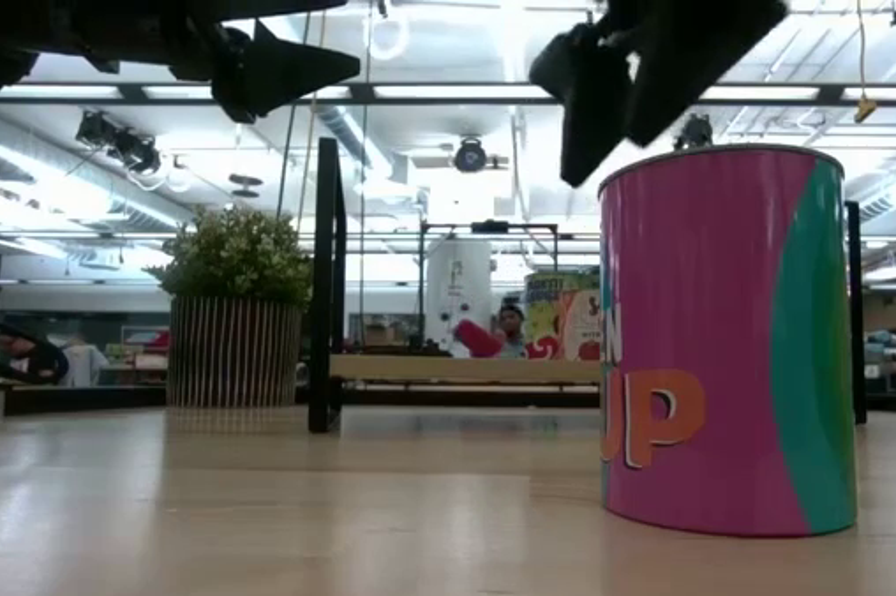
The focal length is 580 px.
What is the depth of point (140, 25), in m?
0.309
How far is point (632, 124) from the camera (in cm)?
22.7
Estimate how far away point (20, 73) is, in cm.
36.8
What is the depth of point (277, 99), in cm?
39.0
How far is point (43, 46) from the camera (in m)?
0.316
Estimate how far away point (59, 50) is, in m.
0.320
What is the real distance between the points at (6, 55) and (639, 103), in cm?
38.9
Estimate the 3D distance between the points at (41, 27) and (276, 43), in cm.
12.4
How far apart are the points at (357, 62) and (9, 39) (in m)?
0.183
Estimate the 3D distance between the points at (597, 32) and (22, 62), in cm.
36.3
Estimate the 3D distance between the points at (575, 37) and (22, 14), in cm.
28.9
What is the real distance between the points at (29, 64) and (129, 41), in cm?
11.4
